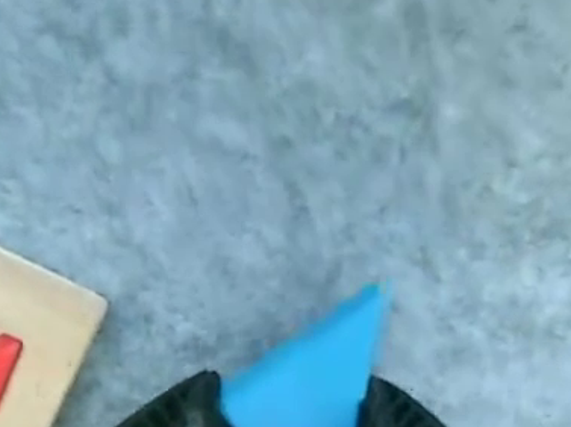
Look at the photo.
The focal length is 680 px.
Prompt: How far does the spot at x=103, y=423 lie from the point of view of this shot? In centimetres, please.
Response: It's roughly 12.8 cm from the lens.

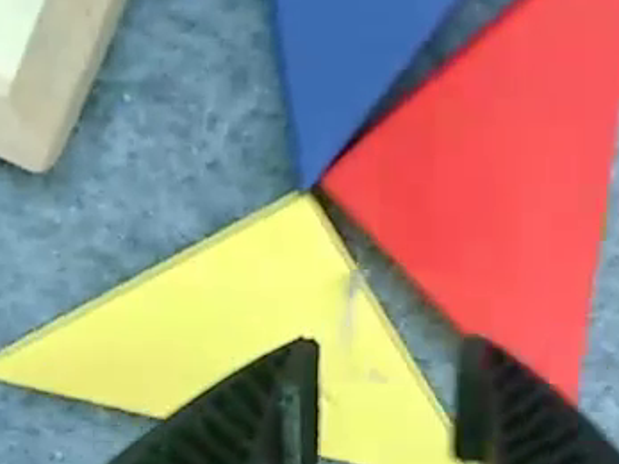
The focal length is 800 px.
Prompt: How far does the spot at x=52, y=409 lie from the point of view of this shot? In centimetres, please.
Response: It's roughly 16.3 cm from the lens.

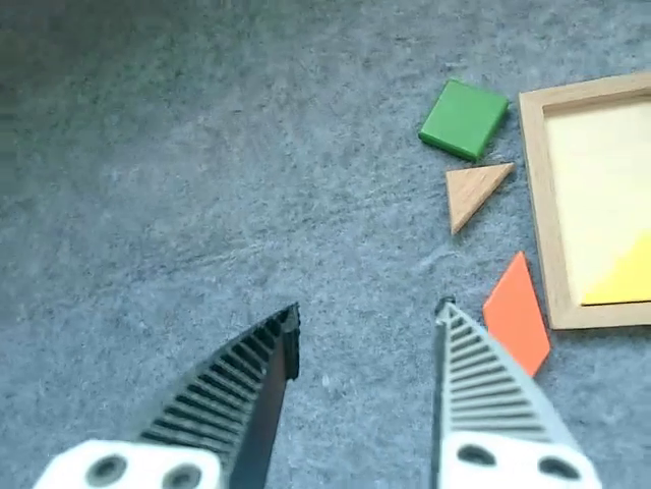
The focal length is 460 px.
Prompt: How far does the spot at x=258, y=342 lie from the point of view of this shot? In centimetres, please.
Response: It's roughly 11.0 cm from the lens.

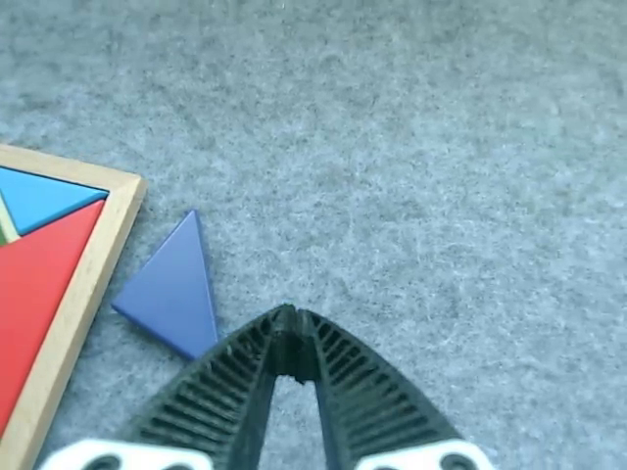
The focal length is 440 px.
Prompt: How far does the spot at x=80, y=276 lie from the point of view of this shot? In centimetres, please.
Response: It's roughly 16.0 cm from the lens.

